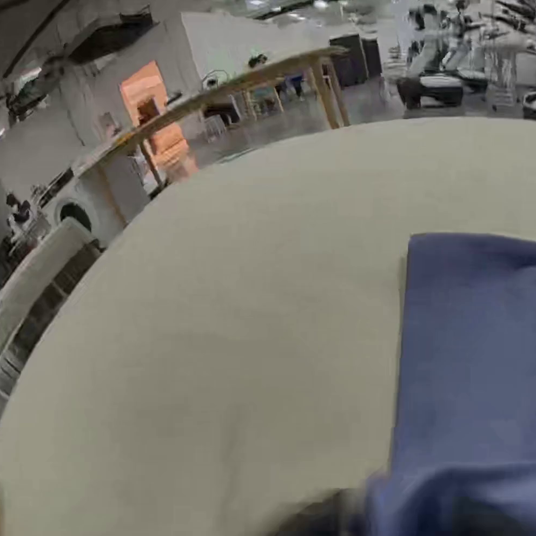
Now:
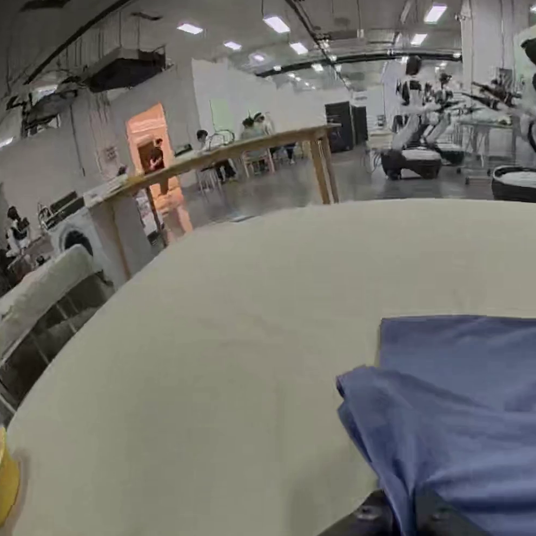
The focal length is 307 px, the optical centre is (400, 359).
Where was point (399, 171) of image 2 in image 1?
[418, 99]
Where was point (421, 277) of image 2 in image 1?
[459, 211]
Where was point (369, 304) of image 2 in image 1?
[378, 255]
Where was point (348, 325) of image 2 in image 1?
[344, 294]
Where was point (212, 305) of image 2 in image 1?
[171, 272]
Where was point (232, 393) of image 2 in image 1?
[171, 423]
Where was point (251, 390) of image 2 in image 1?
[194, 420]
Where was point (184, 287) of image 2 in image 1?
[150, 250]
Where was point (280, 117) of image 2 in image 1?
[276, 47]
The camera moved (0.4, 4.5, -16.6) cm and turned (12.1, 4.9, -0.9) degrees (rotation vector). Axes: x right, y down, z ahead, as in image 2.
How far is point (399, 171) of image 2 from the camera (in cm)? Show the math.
Match in image 1: (418, 99)
Lens distortion: too large to triangulate
Depth ~ 316.6 cm
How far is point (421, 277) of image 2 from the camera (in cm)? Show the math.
Match in image 1: (459, 211)
Lens distortion: too large to triangulate
Depth ~ 50.5 cm
